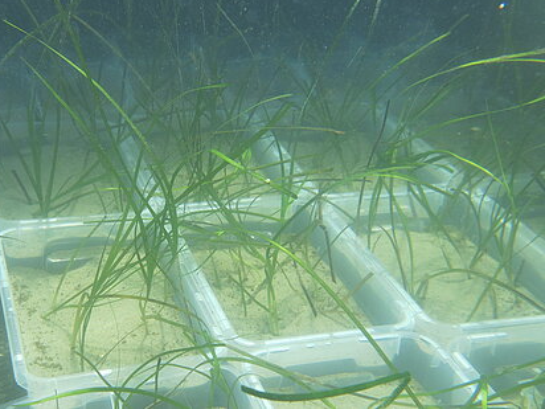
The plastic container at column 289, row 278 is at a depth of 1218 millimetres.
